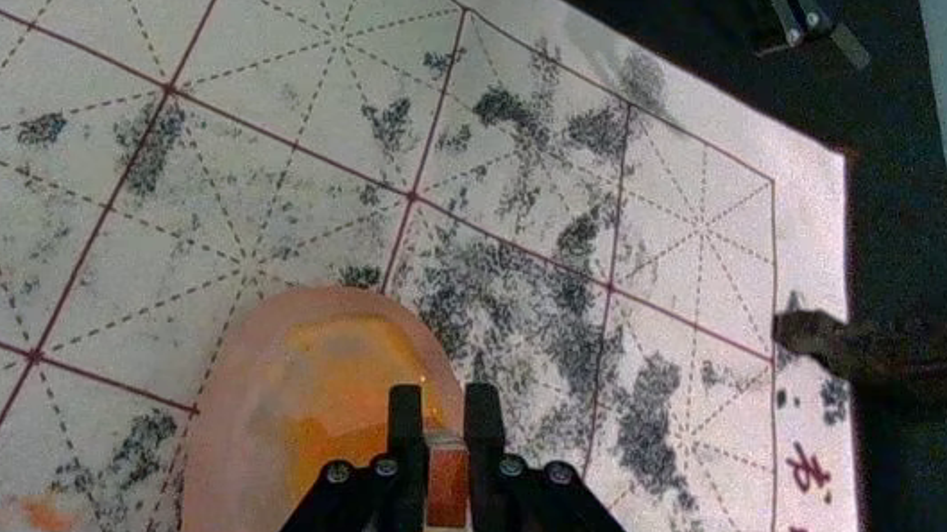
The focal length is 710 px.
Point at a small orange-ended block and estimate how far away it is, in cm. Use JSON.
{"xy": [446, 502], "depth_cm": 15.1}
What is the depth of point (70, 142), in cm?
23.1
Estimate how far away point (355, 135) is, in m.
0.28
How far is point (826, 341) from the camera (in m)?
0.32
